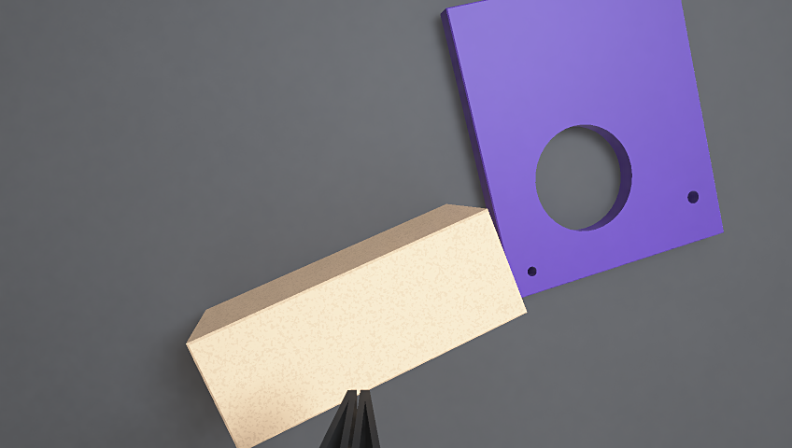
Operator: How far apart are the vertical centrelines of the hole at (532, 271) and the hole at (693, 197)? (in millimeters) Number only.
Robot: 86
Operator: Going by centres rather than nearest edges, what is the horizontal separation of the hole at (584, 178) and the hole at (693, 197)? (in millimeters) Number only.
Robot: 57
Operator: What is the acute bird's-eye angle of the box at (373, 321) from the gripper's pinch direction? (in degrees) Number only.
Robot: 22
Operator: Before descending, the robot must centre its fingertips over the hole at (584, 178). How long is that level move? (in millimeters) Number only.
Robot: 129
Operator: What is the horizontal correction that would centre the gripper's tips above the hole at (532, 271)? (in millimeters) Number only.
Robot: 92
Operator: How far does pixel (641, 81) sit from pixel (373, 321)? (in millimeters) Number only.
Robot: 164
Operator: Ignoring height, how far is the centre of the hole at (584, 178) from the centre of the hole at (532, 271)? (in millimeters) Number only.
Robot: 48
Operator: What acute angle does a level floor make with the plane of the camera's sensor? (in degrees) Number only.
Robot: 13
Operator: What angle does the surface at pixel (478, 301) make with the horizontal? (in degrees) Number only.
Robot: 0
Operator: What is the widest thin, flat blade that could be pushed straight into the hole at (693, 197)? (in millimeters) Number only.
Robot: 6
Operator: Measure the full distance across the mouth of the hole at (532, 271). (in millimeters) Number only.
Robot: 4
